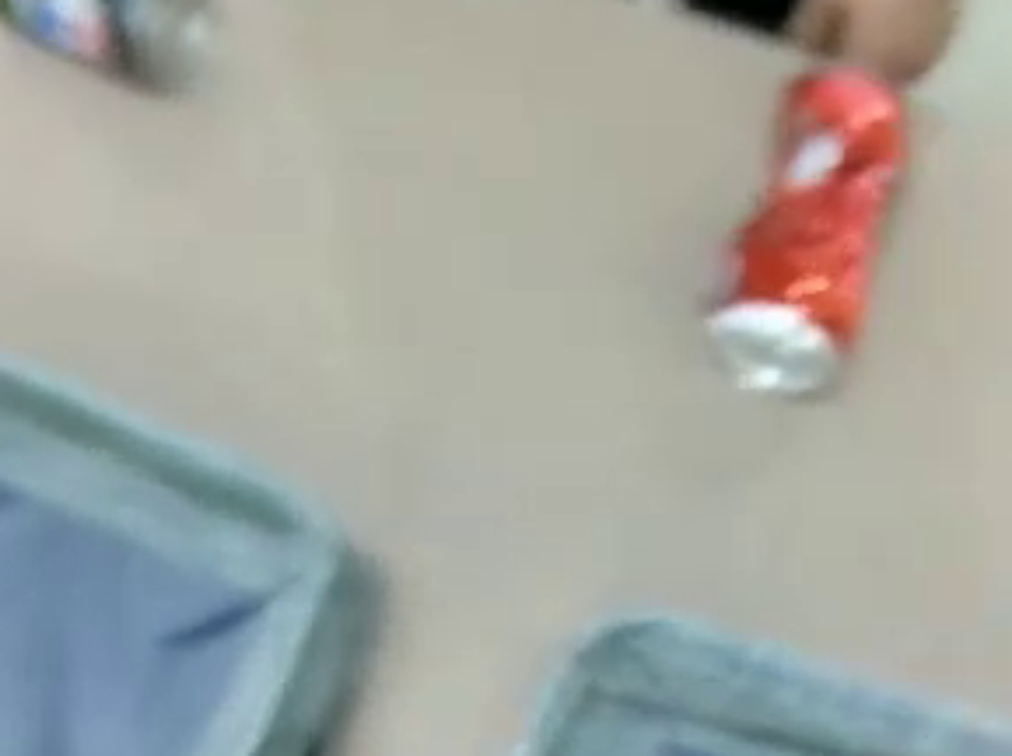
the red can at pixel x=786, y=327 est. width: 4.8 cm
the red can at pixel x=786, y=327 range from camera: 44.4 cm
